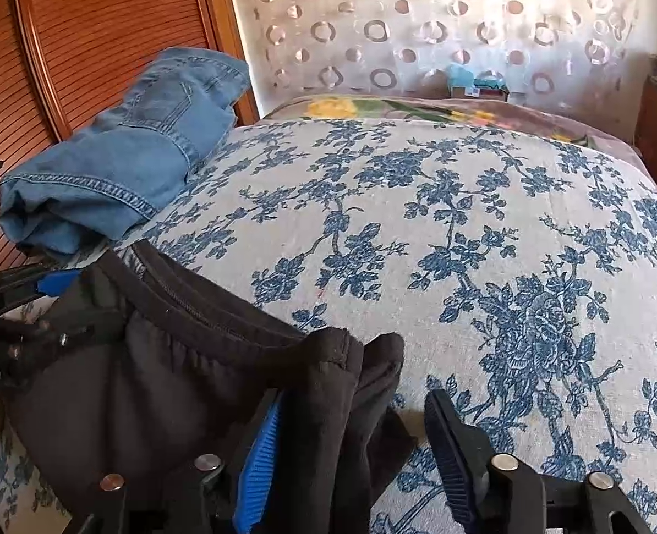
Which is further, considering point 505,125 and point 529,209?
point 505,125

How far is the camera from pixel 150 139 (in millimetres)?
254

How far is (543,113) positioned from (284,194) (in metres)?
1.258

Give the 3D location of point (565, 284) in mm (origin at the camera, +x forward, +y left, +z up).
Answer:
(146, -123, -5)

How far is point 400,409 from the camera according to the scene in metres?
0.119

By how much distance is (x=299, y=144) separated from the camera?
1.048ft

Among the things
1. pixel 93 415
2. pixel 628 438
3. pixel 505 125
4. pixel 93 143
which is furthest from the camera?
pixel 505 125

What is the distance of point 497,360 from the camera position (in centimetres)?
12.5

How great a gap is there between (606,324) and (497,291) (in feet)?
0.201

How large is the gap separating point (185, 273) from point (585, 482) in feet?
0.674

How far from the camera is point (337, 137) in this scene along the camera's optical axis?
0.317 metres

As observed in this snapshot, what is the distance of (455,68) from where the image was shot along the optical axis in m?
1.584

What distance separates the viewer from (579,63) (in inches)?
47.45

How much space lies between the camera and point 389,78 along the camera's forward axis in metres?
1.786

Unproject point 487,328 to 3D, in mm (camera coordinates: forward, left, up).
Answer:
(138, -71, -26)

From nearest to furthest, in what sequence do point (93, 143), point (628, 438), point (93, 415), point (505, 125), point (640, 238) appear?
point (628, 438)
point (93, 415)
point (640, 238)
point (93, 143)
point (505, 125)

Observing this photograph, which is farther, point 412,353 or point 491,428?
point 412,353

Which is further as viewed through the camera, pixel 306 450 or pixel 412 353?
pixel 412 353

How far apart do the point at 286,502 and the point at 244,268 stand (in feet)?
0.450

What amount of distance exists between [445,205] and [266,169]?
0.162 m

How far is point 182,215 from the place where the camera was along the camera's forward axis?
264mm

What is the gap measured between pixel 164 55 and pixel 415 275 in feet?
1.395

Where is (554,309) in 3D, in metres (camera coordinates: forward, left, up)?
(0.136, -0.109, -0.017)
